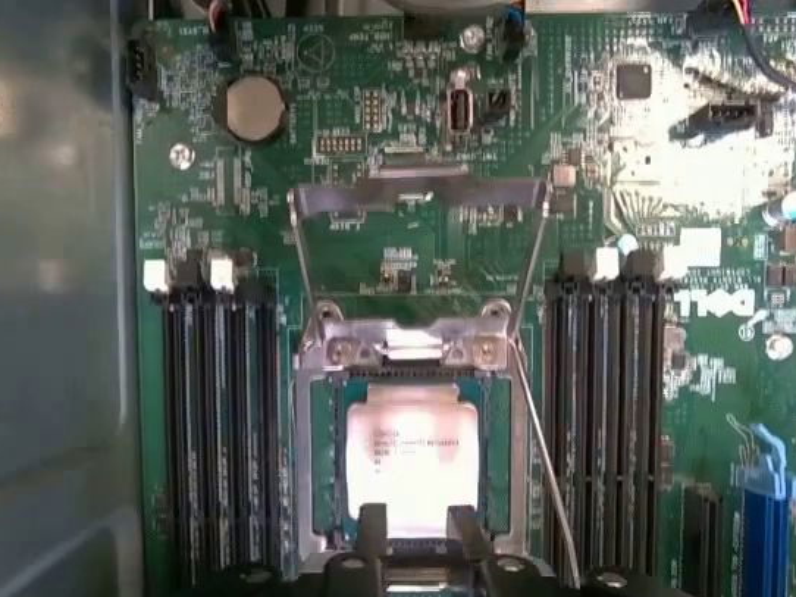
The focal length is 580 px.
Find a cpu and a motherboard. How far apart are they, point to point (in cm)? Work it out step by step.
Cpu: pixel (413, 449), depth ≈ 18.4 cm
Motherboard: pixel (721, 369), depth ≈ 18.9 cm
Gap in the image plane ≈ 10.5 cm
Depth gap = 18.9 − 18.4 = 0.5 cm
Straight-line distance = √(gap in the image plane² + depth gap²) = √(10.5² + 0.5²) = 10.5 cm
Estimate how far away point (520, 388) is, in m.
0.188
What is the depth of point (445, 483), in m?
0.185
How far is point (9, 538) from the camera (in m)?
0.131
